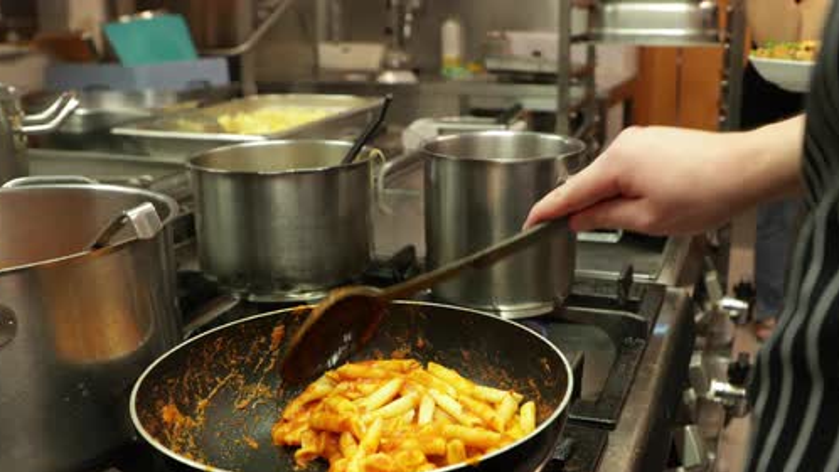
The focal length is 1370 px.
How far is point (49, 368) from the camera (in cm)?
93.6
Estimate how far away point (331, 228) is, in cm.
121.9
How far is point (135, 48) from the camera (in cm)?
246.1
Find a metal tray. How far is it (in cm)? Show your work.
Pixel: (191, 144)
Edge pixels: (117, 134), (376, 110)
Span in the image = √((376 − 117)² + (134 − 110)²) = 260 px
Real span ≈ 33.9 cm
Distance from the camera = focal length × real span / span in the image = 1370 × 33.9 / 260 = 178.6 cm
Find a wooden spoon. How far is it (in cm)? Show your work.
Pixel: (371, 305)
Edge pixels: (280, 366), (563, 218)
Span in the image = √((563 − 280)² + (366 − 218)²) = 319 px
Real span ≈ 24.5 cm
Distance from the camera = focal length × real span / span in the image = 1370 × 24.5 / 319 = 105.2 cm
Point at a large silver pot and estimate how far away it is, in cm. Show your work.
Pixel: (496, 213)
Edge pixels: (486, 132), (511, 316)
Span in the image = √((511 − 486)² + (316 − 132)²) = 186 px
Real span ≈ 16.4 cm
Distance from the camera = focal length × real span / span in the image = 1370 × 16.4 / 186 = 120.8 cm
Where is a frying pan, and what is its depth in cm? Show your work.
Pixel: (251, 396)
Edge pixels: (133, 420), (571, 386)
Span in the image = √((571 − 133)² + (420 − 386)²) = 439 px
Real span ≈ 34.5 cm
Distance from the camera = focal length × real span / span in the image = 1370 × 34.5 / 439 = 107.7 cm
